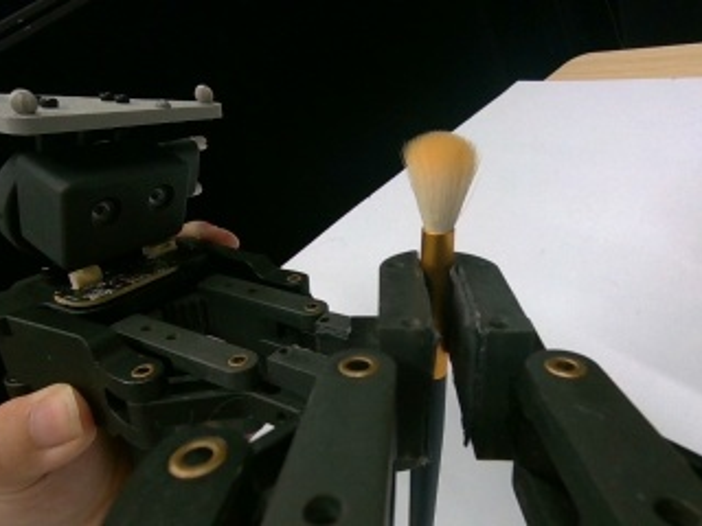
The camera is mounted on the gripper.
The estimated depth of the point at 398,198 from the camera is 501 mm.
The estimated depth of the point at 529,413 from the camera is 66 mm.
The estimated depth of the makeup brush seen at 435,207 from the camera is 95 mm.
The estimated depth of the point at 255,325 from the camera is 156 mm.
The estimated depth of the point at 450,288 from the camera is 99 mm.
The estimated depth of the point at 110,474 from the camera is 181 mm.
